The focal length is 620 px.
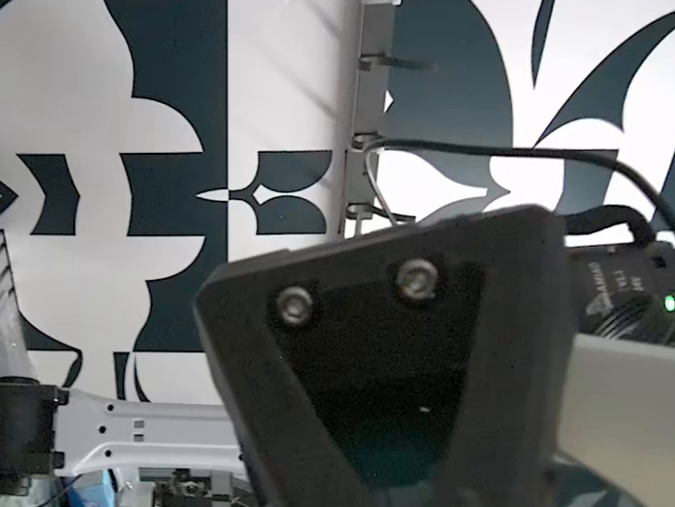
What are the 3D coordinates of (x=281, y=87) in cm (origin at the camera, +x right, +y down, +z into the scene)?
(-6.9, -16.6, 70.5)

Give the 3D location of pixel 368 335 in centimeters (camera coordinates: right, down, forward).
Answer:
(0.4, 1.3, 10.7)

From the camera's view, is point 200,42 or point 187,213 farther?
point 187,213

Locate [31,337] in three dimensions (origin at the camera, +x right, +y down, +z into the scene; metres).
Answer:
(-0.414, 0.104, 0.768)

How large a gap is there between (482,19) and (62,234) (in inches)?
20.33

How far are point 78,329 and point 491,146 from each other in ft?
1.78

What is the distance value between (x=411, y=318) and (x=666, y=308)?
0.14m

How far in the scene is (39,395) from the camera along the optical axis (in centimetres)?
43.8

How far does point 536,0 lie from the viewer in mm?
725

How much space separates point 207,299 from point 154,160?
2.119ft

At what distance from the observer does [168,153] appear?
0.71 metres

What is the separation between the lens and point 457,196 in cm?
79.0

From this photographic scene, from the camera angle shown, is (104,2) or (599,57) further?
(599,57)

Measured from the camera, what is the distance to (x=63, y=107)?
26.36 inches

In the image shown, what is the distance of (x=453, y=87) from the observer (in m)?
0.74

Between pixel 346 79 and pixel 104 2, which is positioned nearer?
pixel 104 2

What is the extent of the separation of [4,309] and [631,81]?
74.8 cm

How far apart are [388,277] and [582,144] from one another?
0.74 metres

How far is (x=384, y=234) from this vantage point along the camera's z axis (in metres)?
0.11

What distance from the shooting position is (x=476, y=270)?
0.10m

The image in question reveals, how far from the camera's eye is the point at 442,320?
0.349 ft
